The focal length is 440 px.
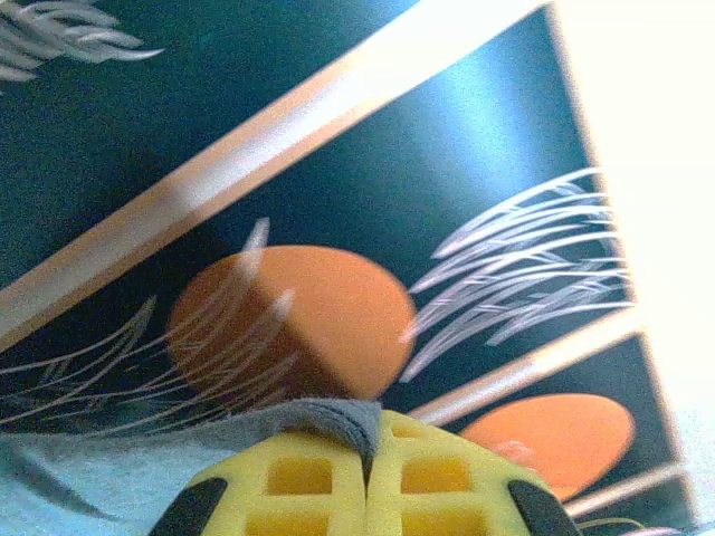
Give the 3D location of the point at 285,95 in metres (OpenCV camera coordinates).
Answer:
(-0.047, -0.119, 0.298)

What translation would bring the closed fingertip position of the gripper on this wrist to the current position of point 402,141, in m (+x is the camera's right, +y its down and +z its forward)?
(0.034, -0.130, 0.232)

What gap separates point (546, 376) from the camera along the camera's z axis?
19.35 inches

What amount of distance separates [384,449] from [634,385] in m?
0.564

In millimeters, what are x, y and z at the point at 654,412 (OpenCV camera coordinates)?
(380, 181, 556)

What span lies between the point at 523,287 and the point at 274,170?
0.831 feet

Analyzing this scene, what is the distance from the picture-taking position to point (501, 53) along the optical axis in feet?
0.986

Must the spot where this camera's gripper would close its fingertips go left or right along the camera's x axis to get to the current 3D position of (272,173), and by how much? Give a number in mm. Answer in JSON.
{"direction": "left", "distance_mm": 63}

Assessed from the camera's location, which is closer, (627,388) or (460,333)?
(460,333)

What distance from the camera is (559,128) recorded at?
0.335 meters

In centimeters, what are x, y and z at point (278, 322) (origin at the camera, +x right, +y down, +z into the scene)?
(-7.0, 4.7, 40.2)

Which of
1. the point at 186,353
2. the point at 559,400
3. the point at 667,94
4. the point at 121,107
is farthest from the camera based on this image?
the point at 559,400

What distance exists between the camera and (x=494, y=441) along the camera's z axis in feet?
1.791

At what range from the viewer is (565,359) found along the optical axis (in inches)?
18.86

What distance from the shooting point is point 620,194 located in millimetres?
374

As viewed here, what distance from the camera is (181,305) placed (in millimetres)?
379

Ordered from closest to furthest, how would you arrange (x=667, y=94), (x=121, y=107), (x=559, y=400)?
(x=121, y=107) → (x=667, y=94) → (x=559, y=400)

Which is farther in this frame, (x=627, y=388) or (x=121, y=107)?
(x=627, y=388)

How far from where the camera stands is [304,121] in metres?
0.309

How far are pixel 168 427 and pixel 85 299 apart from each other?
0.563 feet

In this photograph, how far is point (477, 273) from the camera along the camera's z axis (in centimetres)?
40.0

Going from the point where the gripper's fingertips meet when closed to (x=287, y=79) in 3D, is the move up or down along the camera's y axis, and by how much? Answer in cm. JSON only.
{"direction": "up", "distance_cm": 16.1}

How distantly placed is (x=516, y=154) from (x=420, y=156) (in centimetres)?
7.7

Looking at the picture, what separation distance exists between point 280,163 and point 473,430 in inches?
15.40

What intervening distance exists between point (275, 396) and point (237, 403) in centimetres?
3.9

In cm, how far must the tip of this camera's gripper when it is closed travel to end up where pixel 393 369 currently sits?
36.8

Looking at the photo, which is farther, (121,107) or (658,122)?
(658,122)
